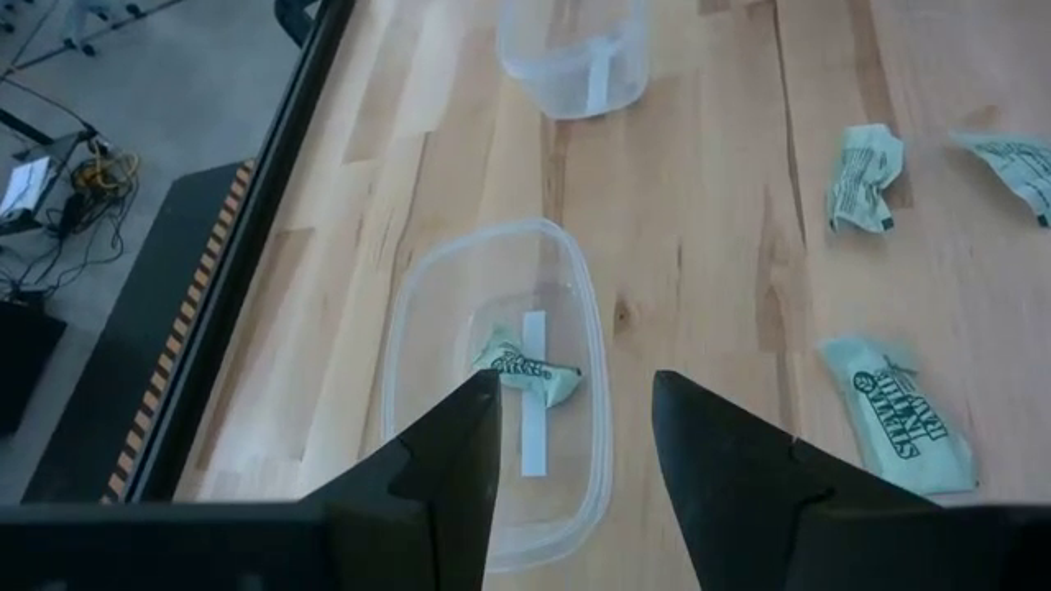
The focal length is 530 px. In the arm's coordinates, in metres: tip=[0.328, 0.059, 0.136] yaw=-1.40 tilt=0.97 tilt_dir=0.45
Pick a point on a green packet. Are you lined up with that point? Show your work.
Green packet: pixel (917, 457)
Spot straight below the gripper: (679, 512)
Error right in the picture ≈ 0.086 m
Error up in the picture ≈ 0.012 m
Picture right, in the arm's axes = (cos(yaw), sin(yaw)) = (cos(-1.40), sin(-1.40)) = (0.170, -0.985)
Picture up, in the arm's axes = (-sin(yaw), cos(yaw)) = (0.985, 0.170)
Move = error right × picture right + error up × picture up = 0.086 × (0.170, -0.985) + 0.012 × (0.985, 0.170) = (0.026, -0.083) m
Target = tip + move = (0.328, 0.059) + (0.026, -0.083) = (0.354, -0.024) m
Length of the move = √(0.026² + (-0.083)²) = 0.087 m
Lined up (within 0.02 m)? 0.087 ≥ 0.02, so no
